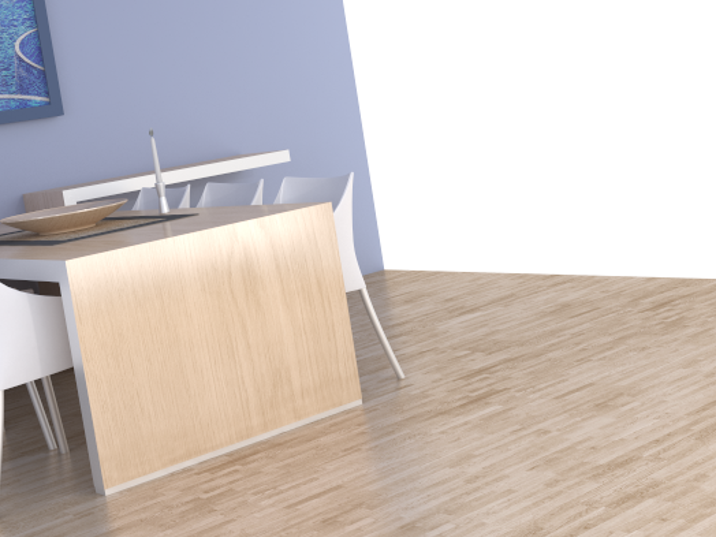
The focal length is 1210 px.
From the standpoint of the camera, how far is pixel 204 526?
3.28 m

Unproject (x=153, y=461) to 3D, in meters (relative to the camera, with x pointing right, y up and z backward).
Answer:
(-0.63, -0.59, -3.78)

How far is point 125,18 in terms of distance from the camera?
20.5 ft

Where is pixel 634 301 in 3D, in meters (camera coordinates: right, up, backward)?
(1.20, -0.14, -5.30)

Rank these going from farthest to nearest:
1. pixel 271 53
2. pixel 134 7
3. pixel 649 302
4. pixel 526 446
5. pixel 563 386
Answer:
pixel 271 53 → pixel 134 7 → pixel 649 302 → pixel 563 386 → pixel 526 446

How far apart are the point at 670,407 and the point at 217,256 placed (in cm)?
148

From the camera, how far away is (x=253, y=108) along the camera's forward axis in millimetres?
6759

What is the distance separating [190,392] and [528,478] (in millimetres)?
1158

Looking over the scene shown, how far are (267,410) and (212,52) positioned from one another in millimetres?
3077

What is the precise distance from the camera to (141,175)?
19.5ft

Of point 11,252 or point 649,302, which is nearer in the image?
point 11,252

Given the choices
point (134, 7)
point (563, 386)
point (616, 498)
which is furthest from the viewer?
point (134, 7)

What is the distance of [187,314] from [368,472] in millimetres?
783

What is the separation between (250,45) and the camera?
6.74 meters

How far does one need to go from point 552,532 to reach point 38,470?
1.94 meters

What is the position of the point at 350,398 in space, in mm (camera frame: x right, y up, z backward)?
(-27, -448, -4253)

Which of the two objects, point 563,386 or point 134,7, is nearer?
point 563,386

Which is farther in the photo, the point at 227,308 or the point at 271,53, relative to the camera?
the point at 271,53

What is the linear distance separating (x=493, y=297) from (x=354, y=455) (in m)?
2.35

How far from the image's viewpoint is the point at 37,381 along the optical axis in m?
5.58

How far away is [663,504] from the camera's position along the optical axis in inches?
115

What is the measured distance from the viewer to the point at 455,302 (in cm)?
592

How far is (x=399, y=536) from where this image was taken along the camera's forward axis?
299 cm
